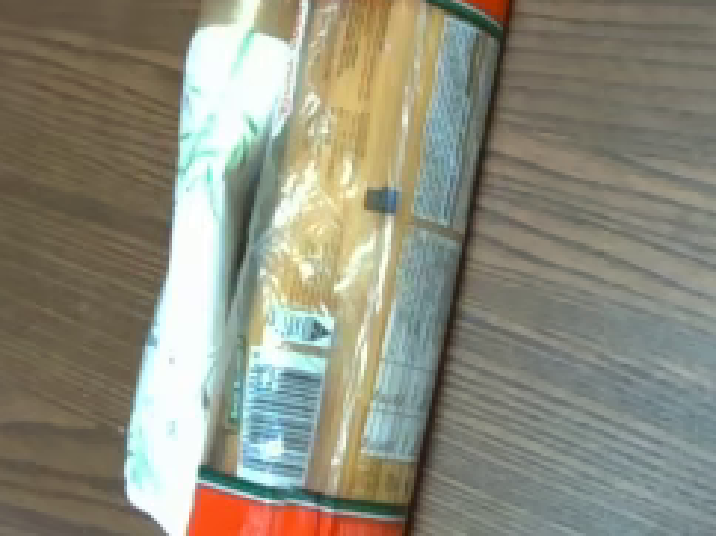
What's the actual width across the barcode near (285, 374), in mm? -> 25 millimetres
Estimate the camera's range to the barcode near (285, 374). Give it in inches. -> 12.7 inches
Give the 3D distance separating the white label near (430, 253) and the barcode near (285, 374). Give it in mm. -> 69 millimetres
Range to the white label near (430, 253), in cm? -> 34.6 centimetres
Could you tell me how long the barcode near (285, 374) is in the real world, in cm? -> 4.4 centimetres
